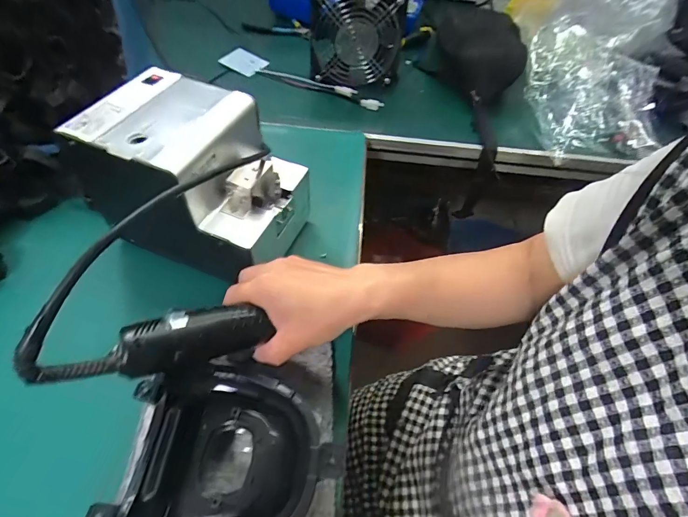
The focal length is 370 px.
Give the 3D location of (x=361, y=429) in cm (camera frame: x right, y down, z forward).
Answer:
(2.6, 24.3, 52.9)

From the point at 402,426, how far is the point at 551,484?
0.877 ft

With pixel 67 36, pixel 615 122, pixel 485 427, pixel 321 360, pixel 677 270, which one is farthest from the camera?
pixel 615 122

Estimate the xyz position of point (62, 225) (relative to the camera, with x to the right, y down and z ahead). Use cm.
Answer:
(-32.8, -3.9, 43.5)

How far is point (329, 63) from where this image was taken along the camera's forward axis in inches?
24.97

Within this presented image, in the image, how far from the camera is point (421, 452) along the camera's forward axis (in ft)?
1.388

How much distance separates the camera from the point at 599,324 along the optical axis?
230 mm

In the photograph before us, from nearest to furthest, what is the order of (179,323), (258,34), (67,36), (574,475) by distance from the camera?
(574,475), (179,323), (67,36), (258,34)

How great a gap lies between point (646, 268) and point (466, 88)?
61.0cm

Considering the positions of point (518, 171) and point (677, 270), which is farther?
point (518, 171)

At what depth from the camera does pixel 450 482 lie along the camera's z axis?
0.351 m

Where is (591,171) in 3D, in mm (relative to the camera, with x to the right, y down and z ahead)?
(401, -141, 604)

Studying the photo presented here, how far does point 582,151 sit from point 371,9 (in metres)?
0.387

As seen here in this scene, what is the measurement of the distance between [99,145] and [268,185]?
5.64 inches

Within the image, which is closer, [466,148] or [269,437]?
[269,437]

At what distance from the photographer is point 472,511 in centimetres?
30.4

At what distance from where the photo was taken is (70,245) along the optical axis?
42.5 cm

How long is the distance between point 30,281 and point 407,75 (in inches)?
25.73

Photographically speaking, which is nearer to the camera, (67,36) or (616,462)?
(616,462)

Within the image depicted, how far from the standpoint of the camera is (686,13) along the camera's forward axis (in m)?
0.710

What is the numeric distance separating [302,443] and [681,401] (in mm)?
224

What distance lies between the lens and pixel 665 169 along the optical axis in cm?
22.0

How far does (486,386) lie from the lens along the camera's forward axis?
14.33 inches
